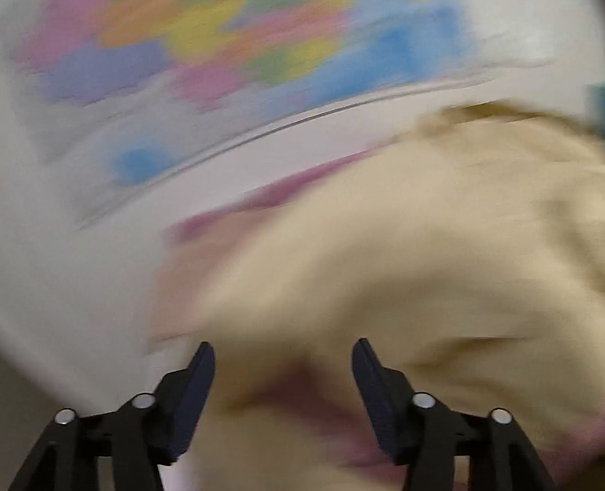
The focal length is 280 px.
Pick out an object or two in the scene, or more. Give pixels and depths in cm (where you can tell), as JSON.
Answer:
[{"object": "wall map", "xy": [207, 45], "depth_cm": 37.2}, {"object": "cream garment", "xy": [443, 257]}]

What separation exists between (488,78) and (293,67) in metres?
0.411

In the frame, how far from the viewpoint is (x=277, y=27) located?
37.2cm

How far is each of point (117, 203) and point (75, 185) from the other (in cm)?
11.4

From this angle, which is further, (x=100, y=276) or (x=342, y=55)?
(x=100, y=276)

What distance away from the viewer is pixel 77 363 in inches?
28.33

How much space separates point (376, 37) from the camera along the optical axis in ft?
1.285

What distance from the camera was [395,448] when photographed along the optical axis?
0.067 m

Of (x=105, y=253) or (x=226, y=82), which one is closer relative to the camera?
(x=226, y=82)

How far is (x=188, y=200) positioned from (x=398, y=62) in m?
0.472

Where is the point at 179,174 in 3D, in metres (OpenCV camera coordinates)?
(-0.225, -0.136, 0.485)

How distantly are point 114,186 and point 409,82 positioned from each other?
0.597 m

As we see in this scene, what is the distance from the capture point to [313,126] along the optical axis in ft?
1.557

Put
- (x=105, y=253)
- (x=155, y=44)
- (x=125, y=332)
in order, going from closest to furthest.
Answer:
(x=155, y=44)
(x=105, y=253)
(x=125, y=332)

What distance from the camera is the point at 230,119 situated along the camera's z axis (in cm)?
44.9

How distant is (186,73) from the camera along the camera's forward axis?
394 millimetres

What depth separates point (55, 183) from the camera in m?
0.436

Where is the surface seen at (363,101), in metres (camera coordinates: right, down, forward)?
(0.112, -0.259, 0.457)
